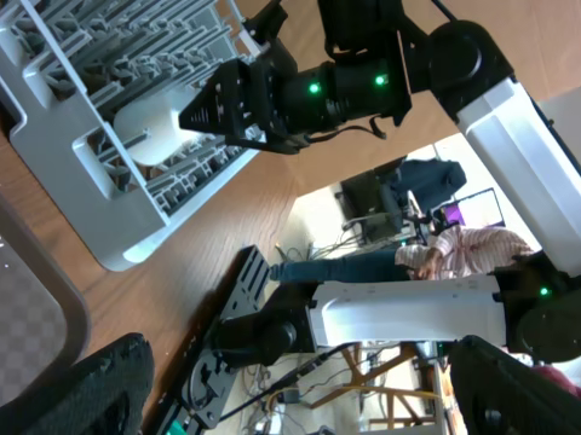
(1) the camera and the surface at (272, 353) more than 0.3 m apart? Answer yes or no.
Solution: Yes
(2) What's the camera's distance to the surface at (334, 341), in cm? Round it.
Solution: 44
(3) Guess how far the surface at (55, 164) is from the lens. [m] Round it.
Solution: 0.38
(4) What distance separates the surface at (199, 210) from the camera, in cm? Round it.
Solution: 60
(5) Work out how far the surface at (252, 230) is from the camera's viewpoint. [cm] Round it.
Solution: 72
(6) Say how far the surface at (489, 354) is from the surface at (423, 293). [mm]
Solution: 339
